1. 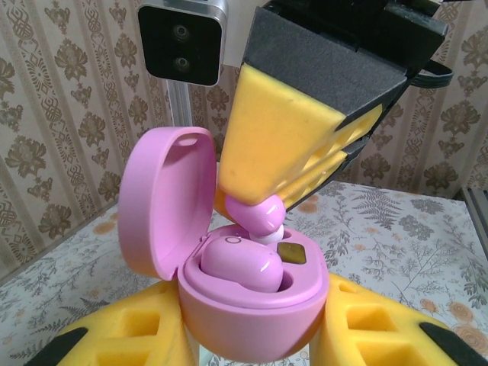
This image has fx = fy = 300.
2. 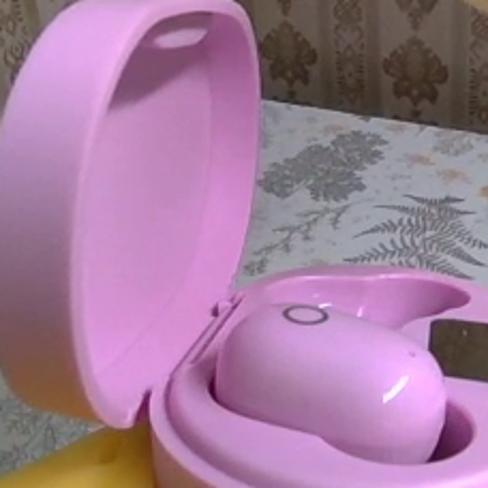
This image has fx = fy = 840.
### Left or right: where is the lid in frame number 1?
left

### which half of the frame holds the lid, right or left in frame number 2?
left

